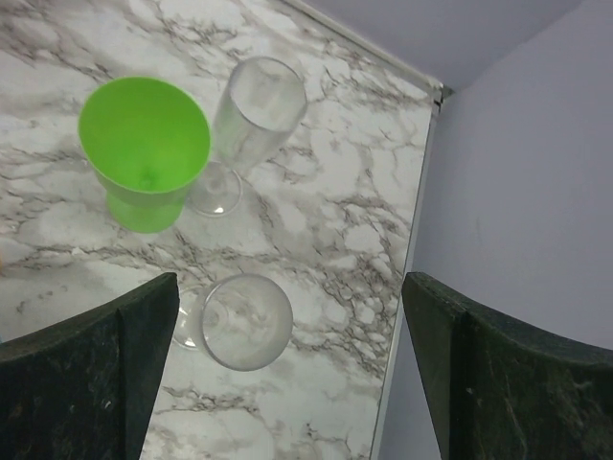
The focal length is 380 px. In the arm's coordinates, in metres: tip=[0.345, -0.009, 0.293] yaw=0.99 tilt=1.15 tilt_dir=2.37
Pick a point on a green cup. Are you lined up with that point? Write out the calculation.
Green cup: at (144, 129)
Spot straight below the gripper: (195, 305)
Offset right in the image: about -0.062 m
Offset up in the image: about 0.131 m
Image right, in the arm's axes = (cos(yaw), sin(yaw)) = (cos(0.99), sin(0.99)) = (0.549, 0.836)
Image up, in the arm's axes = (-sin(yaw), cos(yaw)) = (-0.836, 0.549)
Move = offset right * image right + offset up * image up = -0.062 * (0.549, 0.836) + 0.131 * (-0.836, 0.549) = (-0.144, 0.020) m
Target = tip + move = (0.345, -0.009) + (-0.144, 0.020) = (0.201, 0.011) m
Distance to move = sqrt((-0.144)^2 + 0.020^2) = 0.145 m
Lined up (within 0.02 m)? 0.145 >= 0.02, so no
